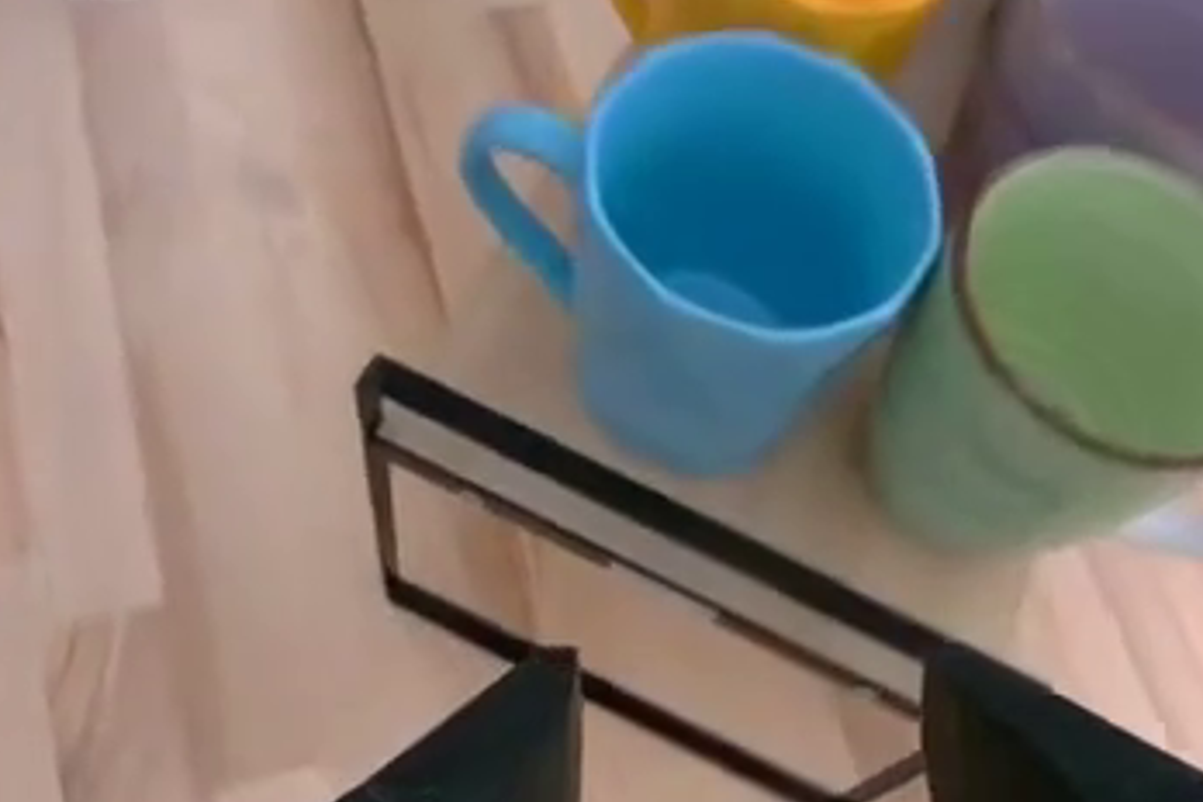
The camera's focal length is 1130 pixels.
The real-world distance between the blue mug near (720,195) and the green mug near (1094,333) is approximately 10.9 cm.
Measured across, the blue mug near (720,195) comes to 9.7 cm.
